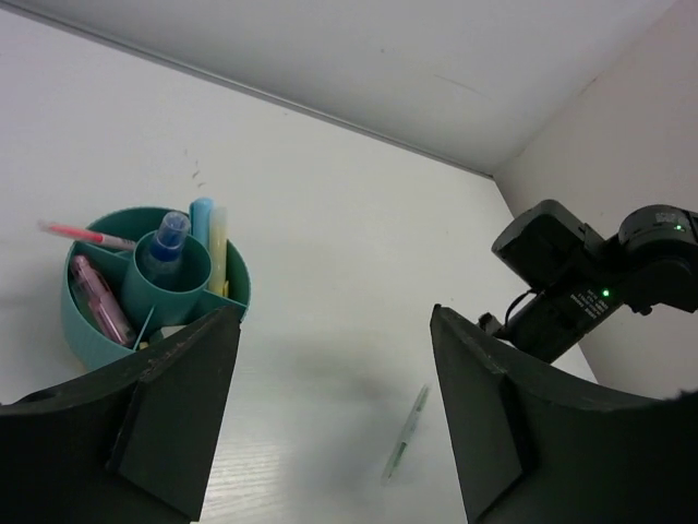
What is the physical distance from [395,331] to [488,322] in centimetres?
17.6

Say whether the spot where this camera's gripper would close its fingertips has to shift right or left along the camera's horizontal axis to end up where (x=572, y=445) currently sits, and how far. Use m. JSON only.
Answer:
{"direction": "right", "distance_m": 0.036}

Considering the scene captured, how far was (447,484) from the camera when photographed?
49.9cm

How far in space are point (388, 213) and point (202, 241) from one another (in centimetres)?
41.0

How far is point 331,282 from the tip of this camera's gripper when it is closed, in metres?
0.433

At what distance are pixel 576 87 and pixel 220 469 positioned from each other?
3.445ft

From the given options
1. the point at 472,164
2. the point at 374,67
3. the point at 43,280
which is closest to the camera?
the point at 43,280

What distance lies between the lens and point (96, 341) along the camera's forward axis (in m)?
0.314

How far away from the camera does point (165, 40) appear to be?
68.1 centimetres

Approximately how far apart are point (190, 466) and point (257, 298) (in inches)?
16.05

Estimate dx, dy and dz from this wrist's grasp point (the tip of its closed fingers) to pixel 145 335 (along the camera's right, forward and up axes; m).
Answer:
(-0.171, 0.214, -0.044)

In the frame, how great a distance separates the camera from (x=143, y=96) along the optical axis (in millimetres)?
589

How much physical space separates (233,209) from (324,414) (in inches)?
11.24

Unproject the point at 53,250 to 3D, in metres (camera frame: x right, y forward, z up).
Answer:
(-0.293, 0.415, 0.012)

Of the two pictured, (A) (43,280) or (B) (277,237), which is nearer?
(A) (43,280)

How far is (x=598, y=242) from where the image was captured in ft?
1.234

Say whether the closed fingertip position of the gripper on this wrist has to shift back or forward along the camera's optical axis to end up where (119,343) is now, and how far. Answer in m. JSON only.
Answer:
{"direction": "forward", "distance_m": 0.189}

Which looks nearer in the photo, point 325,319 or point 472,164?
point 325,319

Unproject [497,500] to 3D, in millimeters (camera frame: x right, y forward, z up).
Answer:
(30, 86, -48)

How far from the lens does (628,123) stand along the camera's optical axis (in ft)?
2.933

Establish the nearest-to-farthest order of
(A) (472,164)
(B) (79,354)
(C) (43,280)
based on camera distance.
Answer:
(B) (79,354) < (C) (43,280) < (A) (472,164)

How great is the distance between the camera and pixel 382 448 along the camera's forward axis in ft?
1.581

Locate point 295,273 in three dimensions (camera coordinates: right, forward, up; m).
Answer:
(-0.075, 0.558, -0.014)

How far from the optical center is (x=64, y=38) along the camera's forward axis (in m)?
0.572

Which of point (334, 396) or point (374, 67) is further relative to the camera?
point (374, 67)

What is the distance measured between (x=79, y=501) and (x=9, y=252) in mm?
431

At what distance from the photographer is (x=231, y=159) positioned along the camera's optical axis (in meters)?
0.612
